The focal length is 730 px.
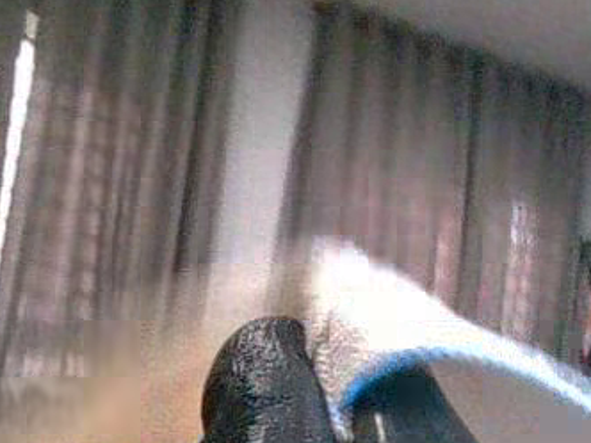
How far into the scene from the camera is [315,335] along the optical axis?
0.08 metres

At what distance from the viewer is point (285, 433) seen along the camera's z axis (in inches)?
2.53

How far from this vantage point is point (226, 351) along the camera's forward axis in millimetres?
77

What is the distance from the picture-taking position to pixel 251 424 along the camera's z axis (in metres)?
0.07

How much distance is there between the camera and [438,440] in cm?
6.8

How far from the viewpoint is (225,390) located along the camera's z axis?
0.07 metres

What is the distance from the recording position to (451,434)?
7.0 centimetres
